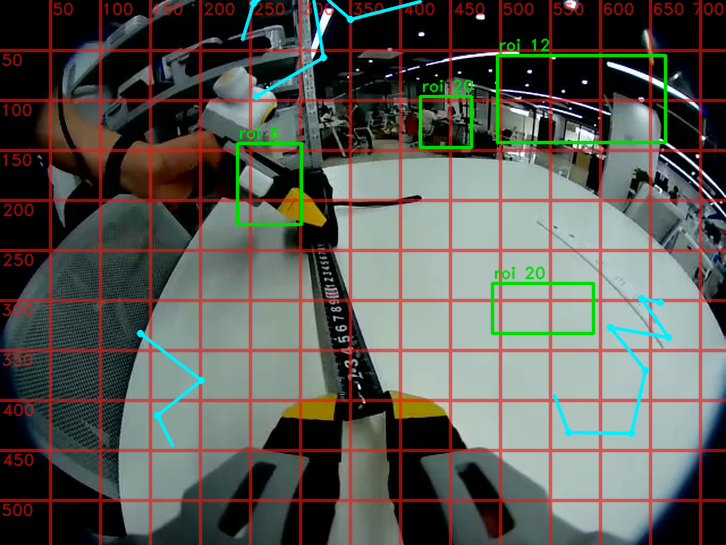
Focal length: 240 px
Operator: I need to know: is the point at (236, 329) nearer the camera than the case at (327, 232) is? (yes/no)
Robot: Yes.
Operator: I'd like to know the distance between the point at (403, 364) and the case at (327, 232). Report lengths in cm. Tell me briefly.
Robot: About 16.6 cm apart.
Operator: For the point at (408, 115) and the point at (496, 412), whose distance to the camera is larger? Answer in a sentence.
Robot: The point at (408, 115) is more distant.
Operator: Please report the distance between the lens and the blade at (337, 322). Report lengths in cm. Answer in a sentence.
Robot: It's roughly 15.1 cm from the lens.
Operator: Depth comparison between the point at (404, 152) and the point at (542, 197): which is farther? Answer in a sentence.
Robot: The point at (404, 152) is farther.
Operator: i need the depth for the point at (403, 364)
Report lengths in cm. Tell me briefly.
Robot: Roughly 16.1 cm from the viewpoint.
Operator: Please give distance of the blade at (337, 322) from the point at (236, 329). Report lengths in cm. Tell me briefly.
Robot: Looks like 10.7 cm.
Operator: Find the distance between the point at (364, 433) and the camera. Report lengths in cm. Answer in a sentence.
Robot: It's about 12.5 cm away.
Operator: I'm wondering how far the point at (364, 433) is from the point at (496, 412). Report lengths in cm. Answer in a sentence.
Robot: They're about 8.7 cm apart.
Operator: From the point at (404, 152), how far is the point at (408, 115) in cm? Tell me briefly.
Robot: 118.6 cm or so.
